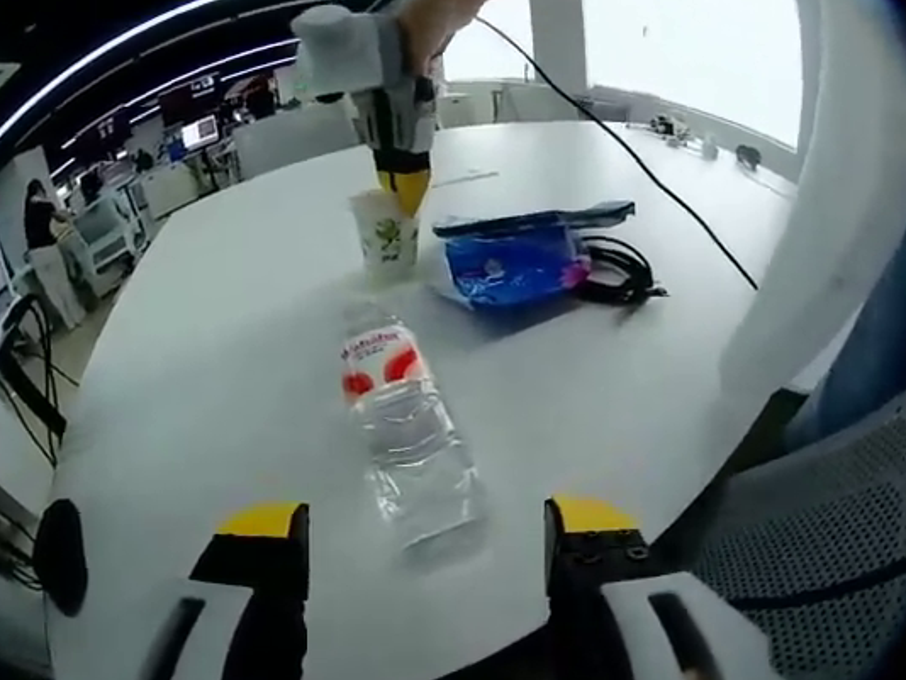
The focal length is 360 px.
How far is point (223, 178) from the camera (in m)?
3.435
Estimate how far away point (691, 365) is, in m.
0.231
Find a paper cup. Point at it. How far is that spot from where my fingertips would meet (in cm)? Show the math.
Where the fingertips would meet: at (420, 483), depth: about 12.4 cm
Paper cup: at (387, 231), depth: about 32.1 cm
Forward = object depth - fingertip depth = 32.1 - 12.4 = 19.7 cm
Right of the fingertips: about -3.5 cm
Down from the fingertips: about -15.7 cm
Distance = sqrt(forward^2 + right^2 + down^2) = sqrt(19.7^2 + (-3.5)^2 + (-15.7)^2) = 25.4 cm
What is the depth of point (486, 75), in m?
3.054
